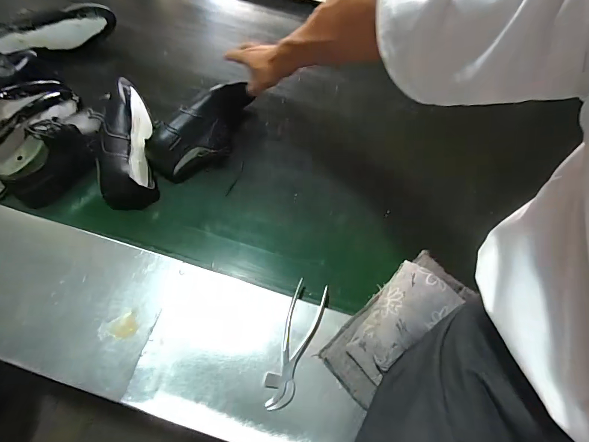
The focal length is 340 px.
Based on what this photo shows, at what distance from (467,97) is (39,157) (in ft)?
2.18

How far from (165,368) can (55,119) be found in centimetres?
49.6

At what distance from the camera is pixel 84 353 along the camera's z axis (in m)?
0.52

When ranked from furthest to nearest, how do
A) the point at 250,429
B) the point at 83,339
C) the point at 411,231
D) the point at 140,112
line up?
the point at 140,112 > the point at 411,231 > the point at 83,339 > the point at 250,429

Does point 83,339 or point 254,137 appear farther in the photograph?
point 254,137

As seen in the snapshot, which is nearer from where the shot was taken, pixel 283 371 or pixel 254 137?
pixel 283 371

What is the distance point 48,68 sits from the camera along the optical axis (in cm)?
78.2

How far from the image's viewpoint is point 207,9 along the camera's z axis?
35.54 inches

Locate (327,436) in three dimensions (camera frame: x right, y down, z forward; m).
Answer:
(0.046, 0.300, 0.477)

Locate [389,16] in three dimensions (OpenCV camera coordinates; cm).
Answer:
(8.8, -19.0, 31.6)

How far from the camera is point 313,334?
54.1cm

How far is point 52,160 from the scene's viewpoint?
1.993ft

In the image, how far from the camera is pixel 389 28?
0.32 m

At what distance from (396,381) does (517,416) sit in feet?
0.43

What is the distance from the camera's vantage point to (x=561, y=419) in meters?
0.28

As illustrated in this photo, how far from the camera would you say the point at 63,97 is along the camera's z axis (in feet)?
2.29

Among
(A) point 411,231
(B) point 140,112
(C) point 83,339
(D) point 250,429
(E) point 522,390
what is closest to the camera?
(E) point 522,390

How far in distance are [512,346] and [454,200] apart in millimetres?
336

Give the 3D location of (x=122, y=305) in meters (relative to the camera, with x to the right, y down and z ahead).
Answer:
(-0.278, 0.137, 0.554)

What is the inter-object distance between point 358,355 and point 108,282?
0.42 meters

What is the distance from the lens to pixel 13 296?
55.0cm

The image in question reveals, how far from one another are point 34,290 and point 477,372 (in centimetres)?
65.1
